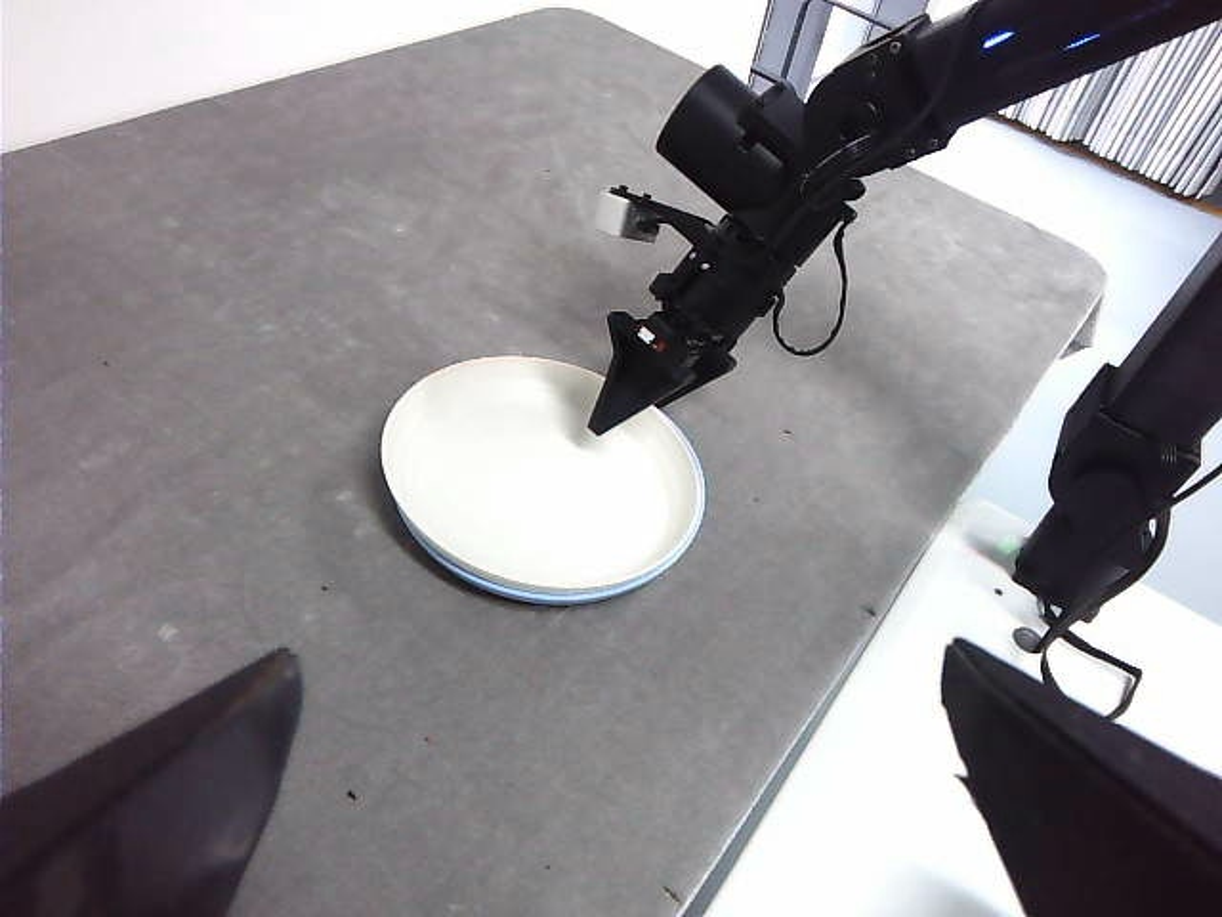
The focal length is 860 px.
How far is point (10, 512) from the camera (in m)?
0.49
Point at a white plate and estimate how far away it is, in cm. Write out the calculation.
Pixel: (545, 511)
Endpoints: (384, 428), (694, 532)
Span in the image = √((694 − 384)² + (532 − 428)²) = 327 px
Real span ≈ 20.1 cm
Depth = focal length × real span / span in the image = 860 × 20.1 / 327 = 52.9 cm
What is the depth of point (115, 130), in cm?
77.6
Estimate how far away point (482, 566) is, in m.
0.49
